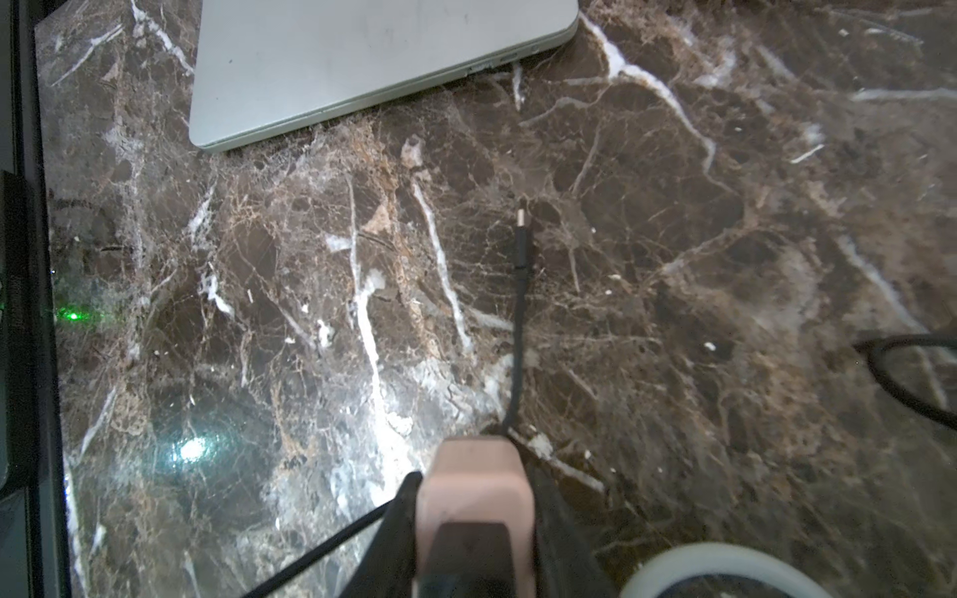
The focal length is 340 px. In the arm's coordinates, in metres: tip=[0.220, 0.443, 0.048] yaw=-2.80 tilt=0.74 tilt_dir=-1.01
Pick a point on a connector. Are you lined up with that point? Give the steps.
Connector: pixel (522, 215)
Where the gripper would land if it went straight down: (478, 488)
Gap right in the image ≈ 0.012 m
Gap up in the image ≈ 0.094 m
Image right, in the arm's axes = (cos(yaw), sin(yaw)) = (cos(-2.80), sin(-2.80)) = (-0.942, -0.335)
Image up, in the arm's axes = (-sin(yaw), cos(yaw)) = (0.335, -0.942)
Move = gap right × image right + gap up × image up = 0.012 × (-0.942, -0.335) + 0.094 × (0.335, -0.942) = (0.020, -0.093) m
Goal = tip + move = (0.220, 0.443) + (0.020, -0.093) = (0.240, 0.350) m
Length of the move = √(0.020² + (-0.093)²) = 0.095 m
Lined up (within 0.02 m)? 0.095 ≥ 0.02, so no
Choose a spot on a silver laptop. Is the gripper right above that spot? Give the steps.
Silver laptop: pixel (363, 63)
Where the gripper would land if it went straight down: (478, 488)
Gap right in the image ≈ -0.065 m
Gap up in the image ≈ 0.174 m
Image right, in the arm's axes = (cos(yaw), sin(yaw)) = (cos(-2.80), sin(-2.80)) = (-0.942, -0.335)
Image up, in the arm's axes = (-sin(yaw), cos(yaw)) = (0.335, -0.942)
Move = gap right × image right + gap up × image up = -0.065 × (-0.942, -0.335) + 0.174 × (0.335, -0.942) = (0.120, -0.142) m
Goal = tip + move = (0.220, 0.443) + (0.120, -0.142) = (0.340, 0.301) m
Length of the move = √(0.120² + (-0.142)²) = 0.186 m
Lined up (within 0.02 m)? 0.186 ≥ 0.02, so no
